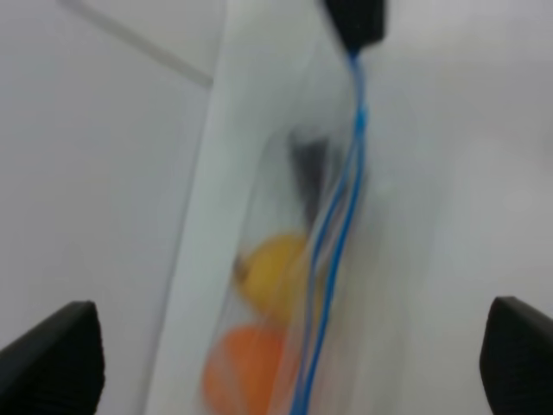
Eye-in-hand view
Question: What's the depth to pixel 498,88?
(A) 0.390m
(B) 0.230m
(C) 1.122m
(D) 0.661m
Answer: (A)

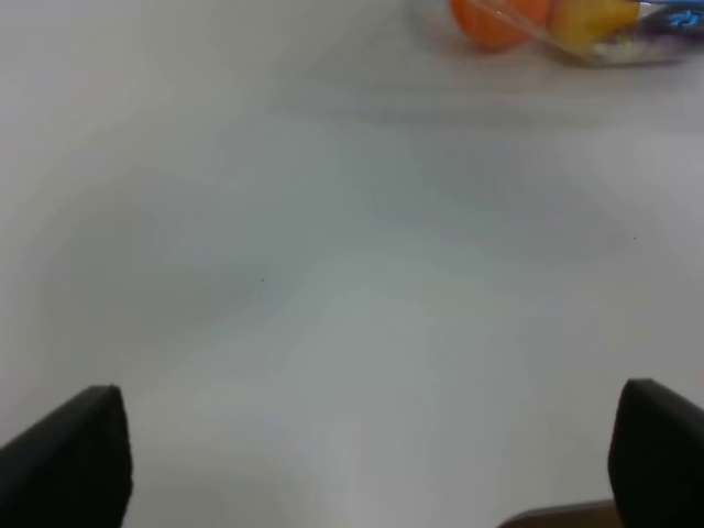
Question: What's the depth to pixel 574,114?
(A) 0.260m
(B) 0.536m
Answer: (B)

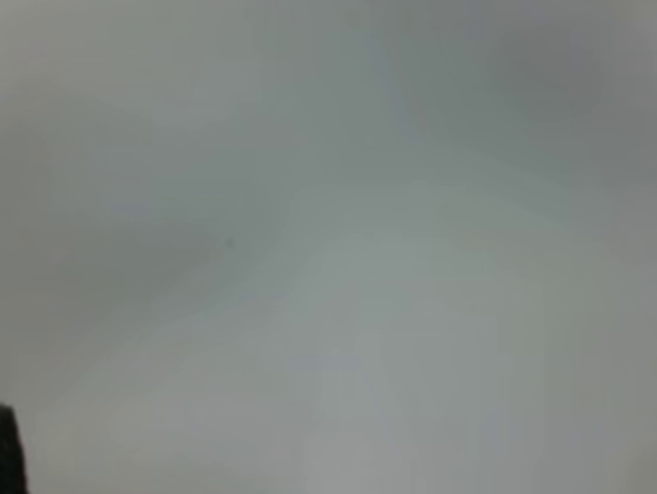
Question: What's the depth to pixel 43,13?
(A) 1.041m
(B) 0.518m
Answer: (B)

